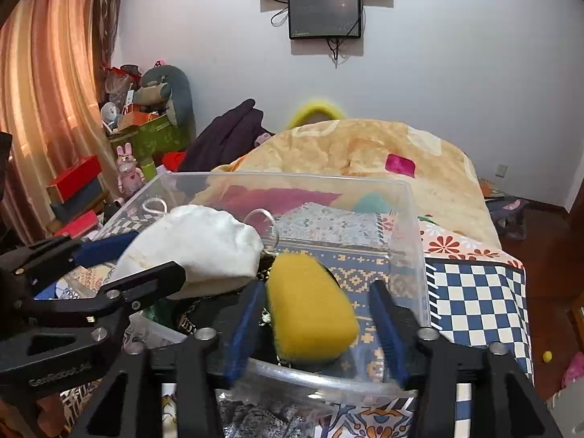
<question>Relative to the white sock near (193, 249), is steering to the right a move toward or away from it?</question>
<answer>away from</answer>
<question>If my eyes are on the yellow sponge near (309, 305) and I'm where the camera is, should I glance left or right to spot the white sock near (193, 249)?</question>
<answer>left</answer>
